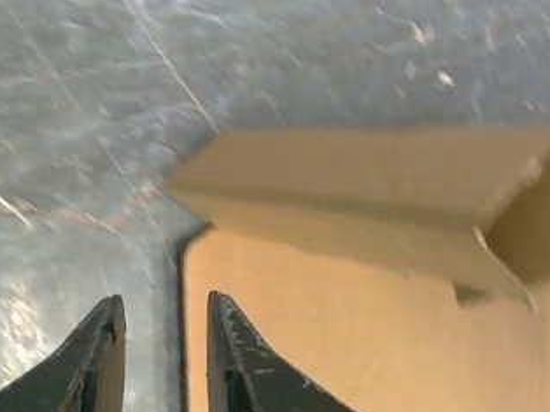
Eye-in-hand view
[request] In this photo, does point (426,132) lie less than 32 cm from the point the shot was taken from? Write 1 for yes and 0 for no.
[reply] 1
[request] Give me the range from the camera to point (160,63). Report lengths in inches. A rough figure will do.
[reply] Around 10 in.
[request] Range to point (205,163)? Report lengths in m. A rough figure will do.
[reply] 0.24 m or so.
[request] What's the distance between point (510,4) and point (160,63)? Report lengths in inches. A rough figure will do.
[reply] Approximately 8 in.
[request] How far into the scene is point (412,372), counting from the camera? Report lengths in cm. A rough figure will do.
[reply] I'd estimate 32 cm.
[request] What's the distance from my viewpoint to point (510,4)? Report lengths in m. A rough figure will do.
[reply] 0.37 m.
